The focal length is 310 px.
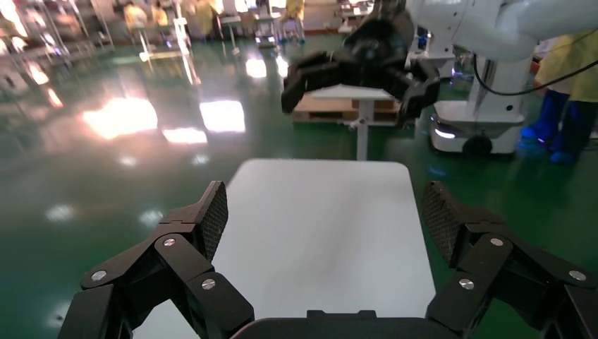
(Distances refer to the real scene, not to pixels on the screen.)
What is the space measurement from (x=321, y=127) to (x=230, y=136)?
0.949 m

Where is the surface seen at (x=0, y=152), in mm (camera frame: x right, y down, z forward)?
(-2671, -187, 2717)

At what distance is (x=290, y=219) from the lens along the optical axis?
28.40 inches

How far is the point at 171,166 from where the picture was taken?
8.528ft

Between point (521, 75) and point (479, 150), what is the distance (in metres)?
0.582

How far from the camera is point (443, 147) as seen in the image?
2413 millimetres

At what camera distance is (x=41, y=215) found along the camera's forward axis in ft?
6.925

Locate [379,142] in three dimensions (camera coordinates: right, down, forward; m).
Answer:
(0.654, -0.252, 2.510)

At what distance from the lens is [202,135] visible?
3013 mm

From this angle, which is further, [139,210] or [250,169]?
[139,210]

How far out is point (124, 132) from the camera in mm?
3045

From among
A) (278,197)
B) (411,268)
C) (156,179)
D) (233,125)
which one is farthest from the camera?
(233,125)

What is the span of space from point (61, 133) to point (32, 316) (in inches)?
83.54

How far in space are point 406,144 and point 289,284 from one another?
2.163m

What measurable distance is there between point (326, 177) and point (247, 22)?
17.209 ft

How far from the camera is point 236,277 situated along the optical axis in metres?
0.587

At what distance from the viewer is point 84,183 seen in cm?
239.2

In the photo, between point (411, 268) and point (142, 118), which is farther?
point (142, 118)

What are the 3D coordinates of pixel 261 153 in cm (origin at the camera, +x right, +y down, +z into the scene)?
(-34.7, -17.6, 277.5)

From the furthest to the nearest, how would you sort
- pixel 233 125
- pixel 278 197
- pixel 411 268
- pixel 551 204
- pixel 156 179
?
pixel 233 125
pixel 156 179
pixel 551 204
pixel 278 197
pixel 411 268

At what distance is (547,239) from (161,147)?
9.625 feet

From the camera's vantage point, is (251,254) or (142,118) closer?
(251,254)

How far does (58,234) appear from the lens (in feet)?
6.470
